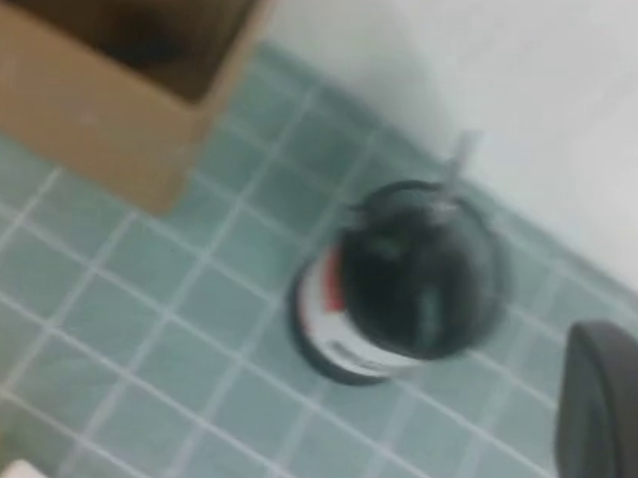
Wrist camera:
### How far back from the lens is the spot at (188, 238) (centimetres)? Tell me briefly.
It's roughly 58.6cm from the lens.

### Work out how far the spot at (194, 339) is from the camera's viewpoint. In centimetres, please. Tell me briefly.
The camera is 56.1cm from the spot at (194, 339).

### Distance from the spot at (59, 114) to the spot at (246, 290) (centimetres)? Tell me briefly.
Estimated: 15.8cm.

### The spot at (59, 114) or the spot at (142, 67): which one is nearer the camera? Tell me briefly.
Pretty sure it's the spot at (59, 114).

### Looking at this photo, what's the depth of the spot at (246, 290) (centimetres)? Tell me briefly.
Roughly 58.5cm from the viewpoint.

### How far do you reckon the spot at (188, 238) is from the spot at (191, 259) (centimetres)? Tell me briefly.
About 1.5cm, straight-line.

